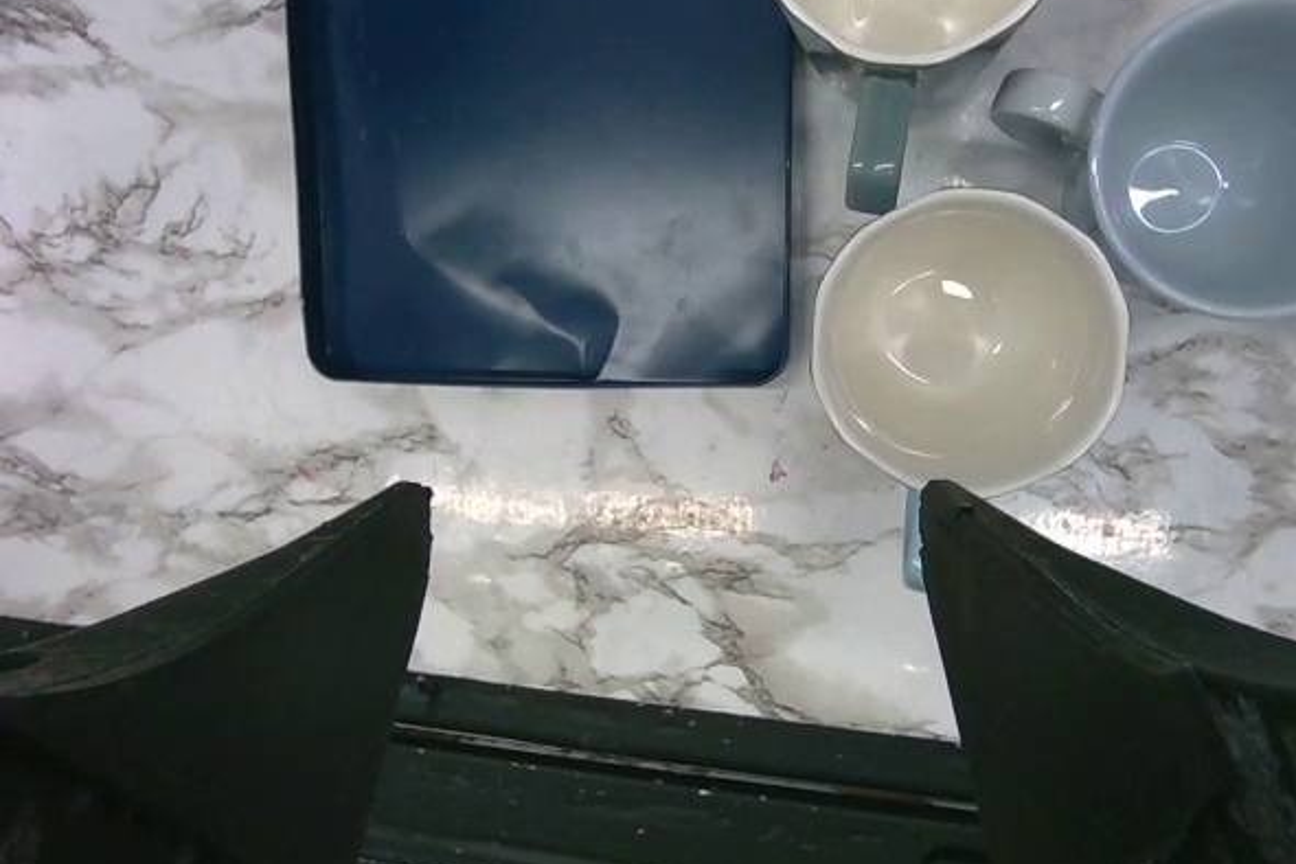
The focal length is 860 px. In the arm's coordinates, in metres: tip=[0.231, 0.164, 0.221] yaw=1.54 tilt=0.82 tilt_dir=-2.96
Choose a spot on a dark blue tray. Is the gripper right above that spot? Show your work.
Dark blue tray: at (538, 47)
Where the gripper would land: (802, 401)
Gap right in the picture ~ -0.108 m
Gap up in the picture ~ 0.147 m
Picture right, in the arm's axes = (cos(yaw), sin(yaw)) = (cos(1.54), sin(1.54)) = (0.031, 1.000)
Picture up, in the arm's axes = (-sin(yaw), cos(yaw)) = (-1.000, 0.031)
Move = gap right * picture right + gap up * picture up = -0.108 * (0.031, 1.000) + 0.147 * (-1.000, 0.031) = (-0.150, -0.103) m
Goal = tip + move = (0.231, 0.164) + (-0.150, -0.103) = (0.081, 0.061) m
Distance to move = sqrt((-0.150)**2 + (-0.103)**2) = 0.182 m
Lined up (within 0.02 m)? 0.182 >= 0.02, so no
